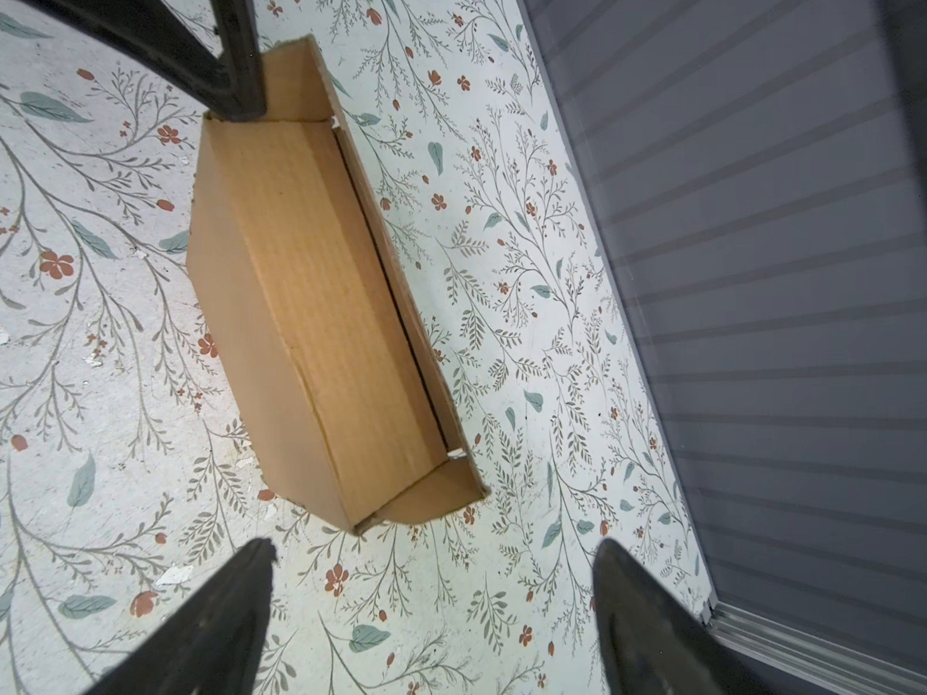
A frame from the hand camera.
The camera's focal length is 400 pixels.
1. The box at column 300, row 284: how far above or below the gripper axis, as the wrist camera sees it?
3.8 centimeters up
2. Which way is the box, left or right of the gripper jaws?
left
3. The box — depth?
approximately 14.6 centimeters
